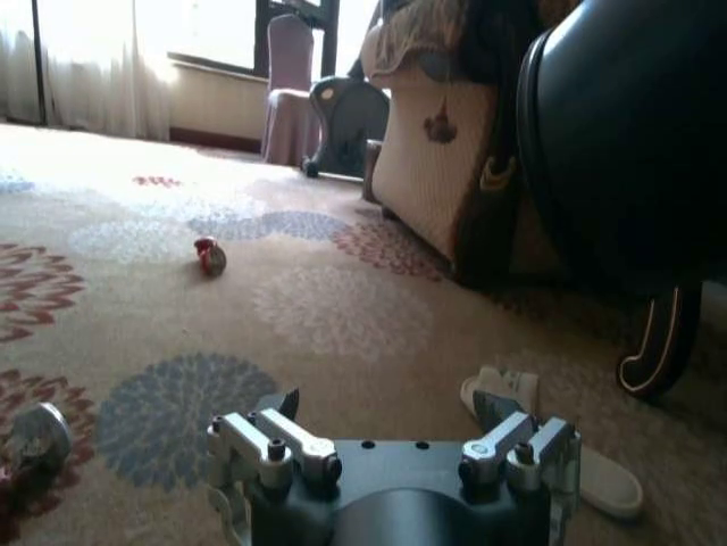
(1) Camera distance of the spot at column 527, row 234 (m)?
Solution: Approximately 1.13 m
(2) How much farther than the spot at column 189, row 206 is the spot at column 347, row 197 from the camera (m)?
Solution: Approximately 0.65 m
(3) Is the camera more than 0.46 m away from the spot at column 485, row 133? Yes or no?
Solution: Yes
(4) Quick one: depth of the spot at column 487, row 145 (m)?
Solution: Approximately 1.05 m
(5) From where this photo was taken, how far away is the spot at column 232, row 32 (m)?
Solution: Approximately 3.17 m
